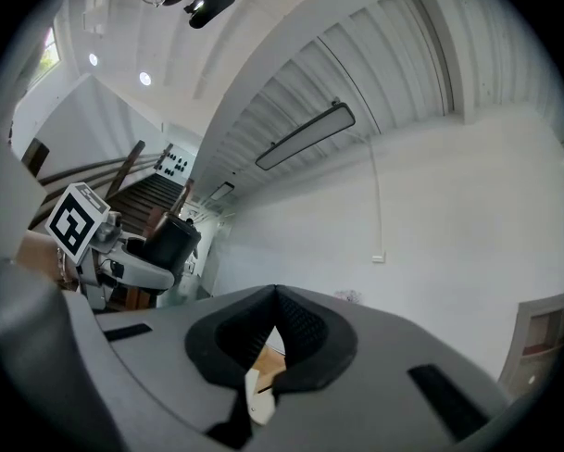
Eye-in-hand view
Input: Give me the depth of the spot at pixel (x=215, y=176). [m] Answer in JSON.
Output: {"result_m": 2.88}
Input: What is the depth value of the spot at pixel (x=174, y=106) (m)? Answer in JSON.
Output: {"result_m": 2.67}
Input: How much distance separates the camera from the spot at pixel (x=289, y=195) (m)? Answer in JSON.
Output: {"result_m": 2.05}
